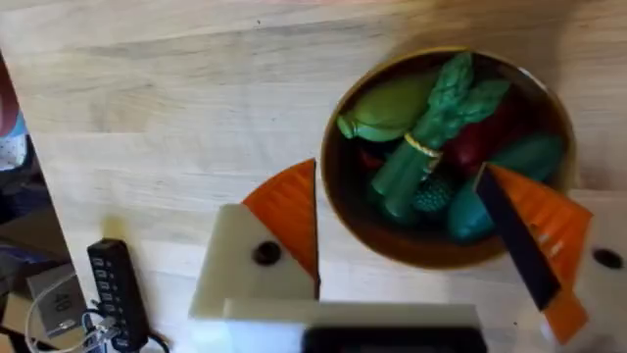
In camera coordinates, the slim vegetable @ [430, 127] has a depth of 8.8 inches.
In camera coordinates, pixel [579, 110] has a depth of 10.3 inches.
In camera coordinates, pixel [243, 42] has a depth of 13.4 inches.
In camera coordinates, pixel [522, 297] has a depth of 12.3 inches.
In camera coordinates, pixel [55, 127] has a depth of 18.2 inches.
